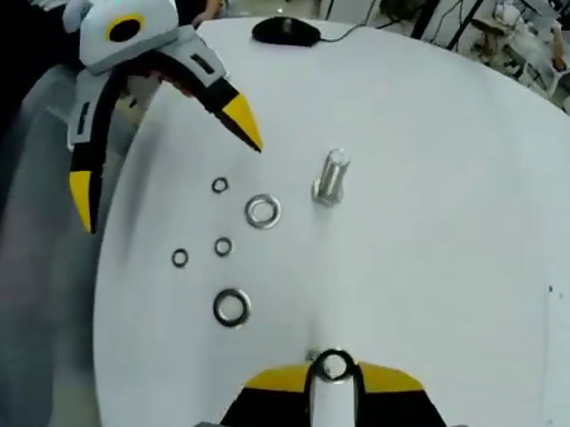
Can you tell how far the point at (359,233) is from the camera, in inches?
Roughly 10.1 inches from the viewpoint.

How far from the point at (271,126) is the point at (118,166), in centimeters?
approx 20.4 centimeters

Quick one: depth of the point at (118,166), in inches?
Roughly 11.8 inches.

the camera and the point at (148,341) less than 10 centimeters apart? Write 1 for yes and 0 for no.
0

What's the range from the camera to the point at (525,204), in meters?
0.278 meters, roughly.

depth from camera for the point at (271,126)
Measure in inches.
Estimated at 12.1 inches.

